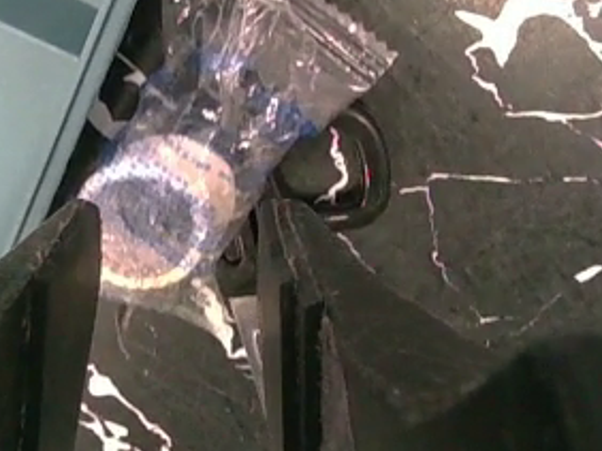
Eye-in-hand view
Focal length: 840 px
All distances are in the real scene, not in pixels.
pixel [159, 65] distance from pixel [255, 63]	28mm.
pixel [419, 234] distance from pixel [188, 400]	78mm.
pixel [210, 355] distance from pixel [385, 50]	92mm.
farther item, pixel [210, 355] vs pixel [385, 50]	Pixel [210, 355].
lens-to-pixel [159, 65] distance	176mm.
estimated depth of pixel [62, 434]	109mm.
pixel [255, 63] depth value	159mm.
pixel [188, 400] depth estimate	226mm.
